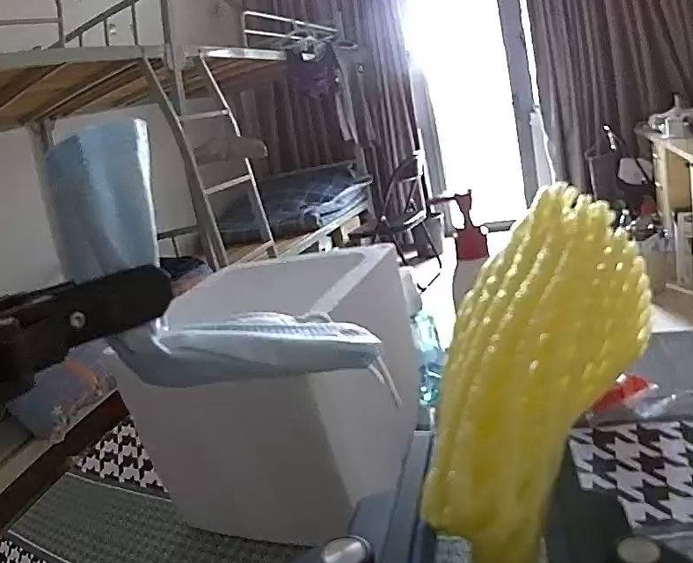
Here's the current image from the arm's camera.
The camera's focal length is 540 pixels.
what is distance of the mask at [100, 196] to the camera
It's roughly 0.16m from the lens.
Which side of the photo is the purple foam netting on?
The right side, but it is yellow.
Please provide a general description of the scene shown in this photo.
The photo shows a room with a metal-framed bunk bed on the left, a desk on the right and a bright opening between curtains at the back. In the foreground, a light blue face mask hangs from a dark gripper part in front of a white box, and a piece of foam netting stands nearby. A houndstooth-patterned surface lies beneath the box.
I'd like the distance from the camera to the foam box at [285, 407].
Around 0.31m.
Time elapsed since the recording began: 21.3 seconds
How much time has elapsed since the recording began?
The elapsed time is 21.3 seconds.
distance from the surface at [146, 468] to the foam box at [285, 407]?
Roughly 0.29m in a straight line.
